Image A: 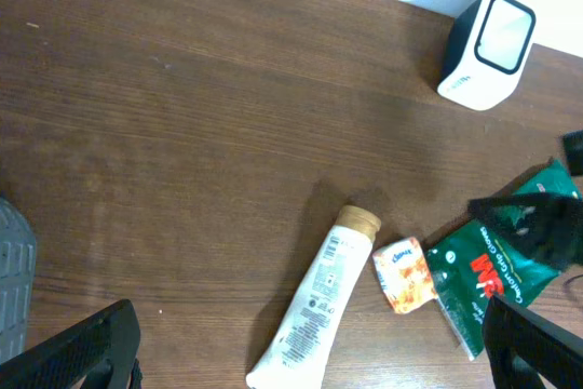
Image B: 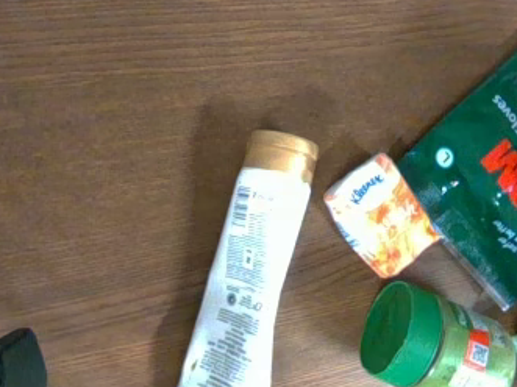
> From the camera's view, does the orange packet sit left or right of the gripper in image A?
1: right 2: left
1
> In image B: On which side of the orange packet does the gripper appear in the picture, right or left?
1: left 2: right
1
